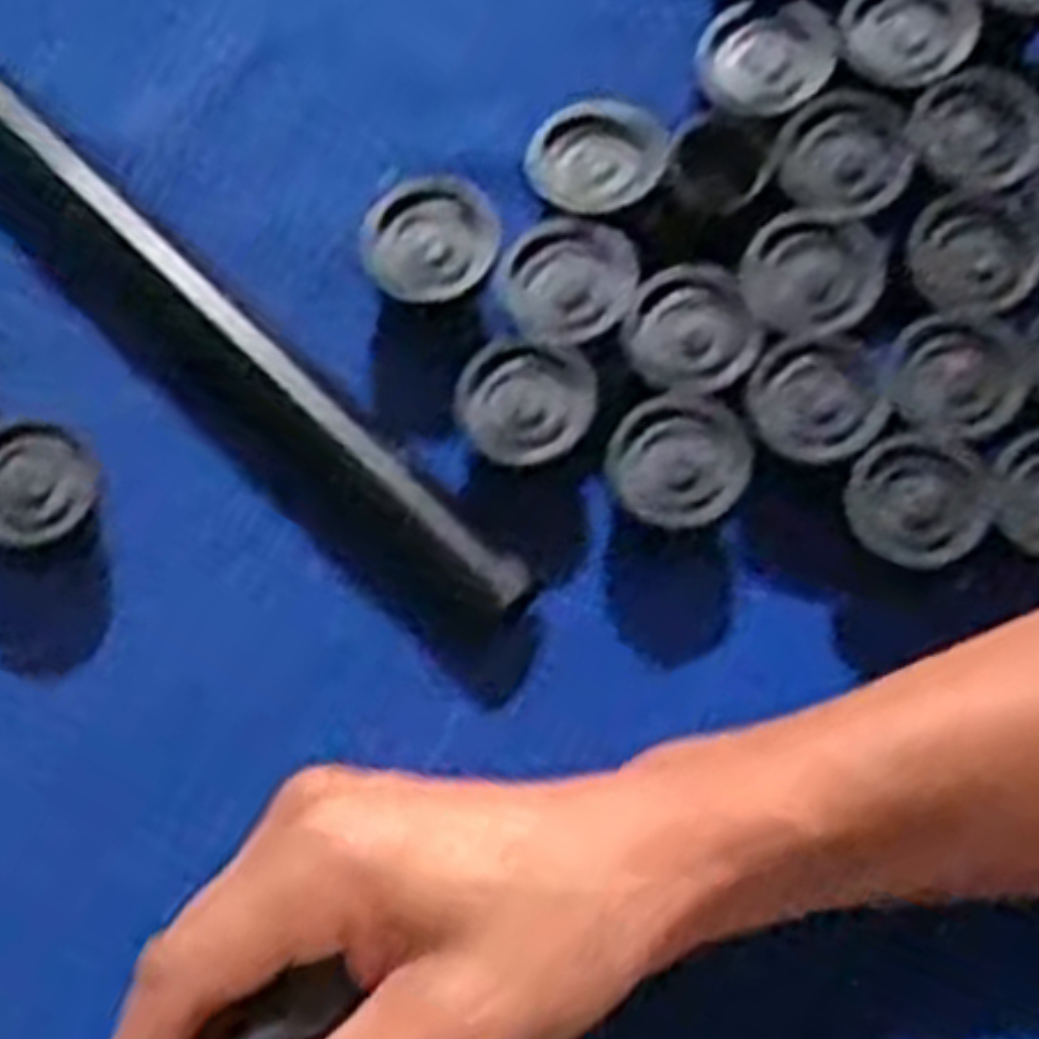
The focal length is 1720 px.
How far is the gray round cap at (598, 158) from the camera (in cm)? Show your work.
Opposite edges: (522, 156), (669, 156)
Physical span ≈ 4.1 cm
Span in the image = 669 − 522 = 147 px
Depth = focal length × physical span ÷ span in the image = 1720 × 4.1 ÷ 147 = 48.0 cm
